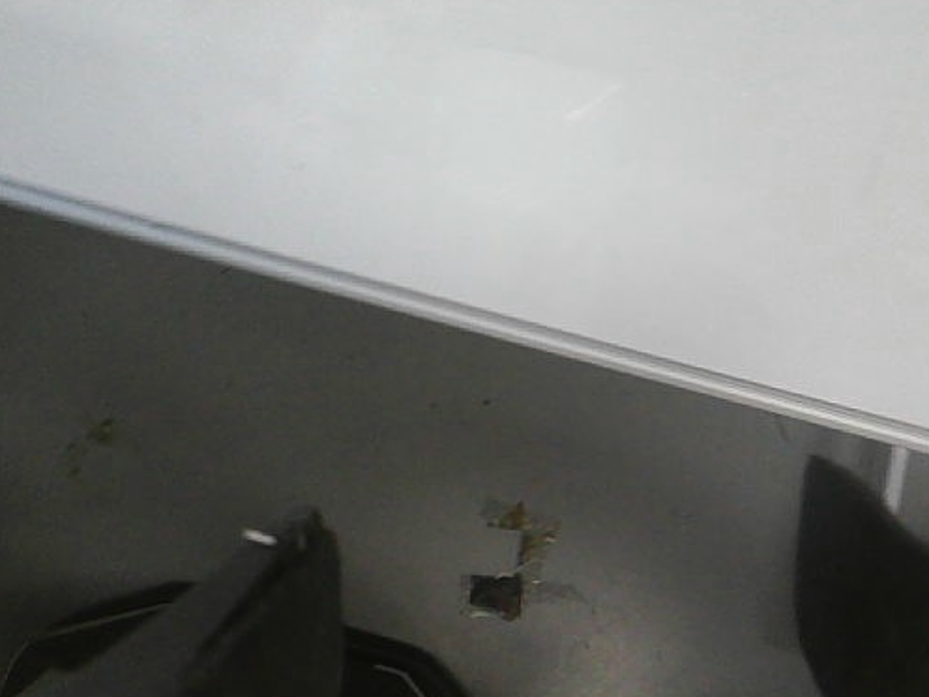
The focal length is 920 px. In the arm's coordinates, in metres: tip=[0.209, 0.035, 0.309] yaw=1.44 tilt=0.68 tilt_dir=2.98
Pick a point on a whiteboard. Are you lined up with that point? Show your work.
Whiteboard: at (806, 152)
Spot straight below the gripper: (559, 615)
Gap right in the picture ≈ 0.108 m
Gap up in the picture ≈ 0.182 m
Picture right, in the arm's axes = (cos(yaw), sin(yaw)) = (cos(1.44), sin(1.44)) = (0.130, 0.991)
Picture up, in the arm's axes = (-sin(yaw), cos(yaw)) = (-0.991, 0.130)
Move = gap right × picture right + gap up × picture up = 0.108 × (0.130, 0.991) + 0.182 × (-0.991, 0.130) = (-0.166, 0.131) m
New position = tip + move = (0.209, 0.035) + (-0.166, 0.131) = (0.043, 0.166) m
Length of the move = √((-0.166)² + 0.131²) = 0.211 m
Lined up (within 0.02 m)? 0.211 ≥ 0.02, so no
